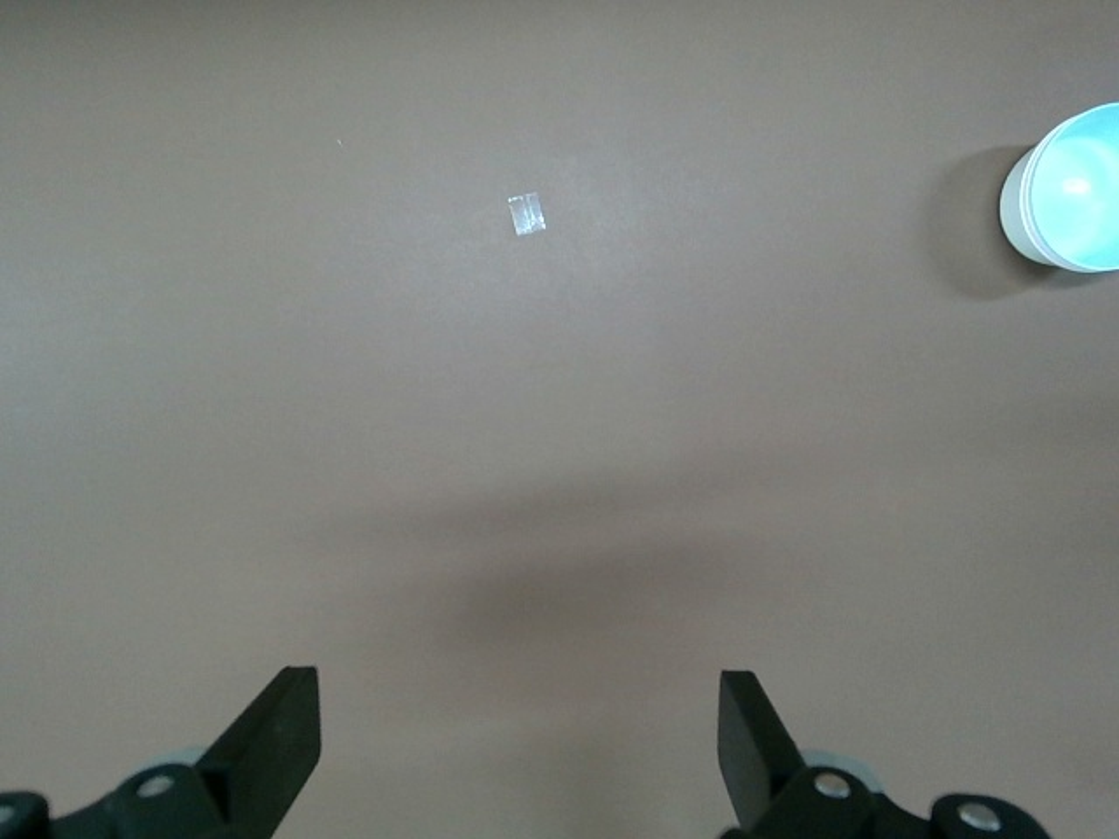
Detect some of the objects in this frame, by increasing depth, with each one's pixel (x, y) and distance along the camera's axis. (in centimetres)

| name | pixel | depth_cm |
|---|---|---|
| light blue cup | [1060, 203] | 54.4 |
| clear tape piece | [527, 214] | 55.1 |

